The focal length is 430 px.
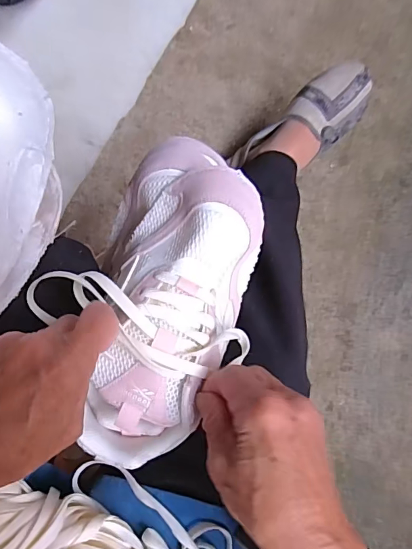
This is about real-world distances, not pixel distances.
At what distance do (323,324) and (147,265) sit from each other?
513 millimetres

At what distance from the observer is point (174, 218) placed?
32.4 centimetres

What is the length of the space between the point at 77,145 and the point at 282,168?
0.297 metres

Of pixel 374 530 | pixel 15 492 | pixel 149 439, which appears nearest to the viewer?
pixel 15 492

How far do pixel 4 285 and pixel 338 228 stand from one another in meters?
0.606

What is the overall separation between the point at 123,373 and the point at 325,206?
0.572 meters

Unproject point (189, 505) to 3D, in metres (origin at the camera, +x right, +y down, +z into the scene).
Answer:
(-0.012, 0.174, 0.305)

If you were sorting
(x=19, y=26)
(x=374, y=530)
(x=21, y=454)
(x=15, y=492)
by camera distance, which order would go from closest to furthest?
(x=21, y=454)
(x=15, y=492)
(x=19, y=26)
(x=374, y=530)

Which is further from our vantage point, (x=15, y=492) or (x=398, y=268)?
(x=398, y=268)

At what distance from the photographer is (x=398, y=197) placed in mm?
813

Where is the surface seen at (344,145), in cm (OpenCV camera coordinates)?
(22.3, -20.6, 79.5)

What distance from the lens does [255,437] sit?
0.229m

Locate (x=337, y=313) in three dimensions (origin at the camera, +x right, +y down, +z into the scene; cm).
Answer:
(21.6, 7.3, 76.2)

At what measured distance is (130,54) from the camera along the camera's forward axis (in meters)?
0.694

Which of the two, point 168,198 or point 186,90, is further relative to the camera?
point 186,90

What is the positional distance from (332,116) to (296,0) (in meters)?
0.282

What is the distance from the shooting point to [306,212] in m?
0.763

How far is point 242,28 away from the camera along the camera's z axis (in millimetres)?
747

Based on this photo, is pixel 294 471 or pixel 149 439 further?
pixel 149 439

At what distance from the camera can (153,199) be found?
1.109 feet

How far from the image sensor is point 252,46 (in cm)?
75.0

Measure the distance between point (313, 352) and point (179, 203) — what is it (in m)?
0.510

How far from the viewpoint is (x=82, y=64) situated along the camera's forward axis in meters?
0.675
